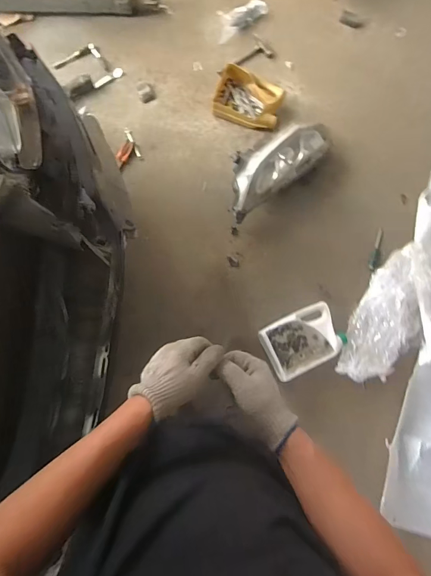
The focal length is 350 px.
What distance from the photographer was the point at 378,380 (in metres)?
1.336

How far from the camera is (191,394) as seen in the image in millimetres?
466

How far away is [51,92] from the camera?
793 mm

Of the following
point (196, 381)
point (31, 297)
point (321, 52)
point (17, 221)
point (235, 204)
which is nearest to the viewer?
point (196, 381)

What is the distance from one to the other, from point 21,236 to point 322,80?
1.704m

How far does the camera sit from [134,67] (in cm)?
162.2

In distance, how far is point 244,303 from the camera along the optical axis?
4.749 feet

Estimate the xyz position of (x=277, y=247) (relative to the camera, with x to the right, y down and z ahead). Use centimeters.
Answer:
(26.3, -17.2, 150.7)

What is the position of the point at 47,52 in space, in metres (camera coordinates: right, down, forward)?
(-0.743, -1.042, 1.565)

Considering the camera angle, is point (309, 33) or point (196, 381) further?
point (309, 33)

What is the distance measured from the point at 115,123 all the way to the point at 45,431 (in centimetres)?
133.9

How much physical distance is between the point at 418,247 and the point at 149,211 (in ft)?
3.782

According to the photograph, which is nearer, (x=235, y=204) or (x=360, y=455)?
(x=235, y=204)

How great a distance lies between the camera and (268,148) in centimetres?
133.4

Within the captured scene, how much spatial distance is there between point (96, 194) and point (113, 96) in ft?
3.482

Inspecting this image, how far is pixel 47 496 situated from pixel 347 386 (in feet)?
4.691

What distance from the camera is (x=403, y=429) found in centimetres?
136.0

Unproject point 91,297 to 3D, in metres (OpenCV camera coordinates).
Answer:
(-0.321, 0.025, 0.912)

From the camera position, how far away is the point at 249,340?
139.9 centimetres

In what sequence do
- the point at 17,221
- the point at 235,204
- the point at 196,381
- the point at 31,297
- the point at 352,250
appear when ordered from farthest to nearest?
the point at 352,250
the point at 235,204
the point at 31,297
the point at 17,221
the point at 196,381

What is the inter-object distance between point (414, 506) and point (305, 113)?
170.7 cm

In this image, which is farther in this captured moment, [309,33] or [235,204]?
[309,33]

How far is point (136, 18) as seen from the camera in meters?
1.664
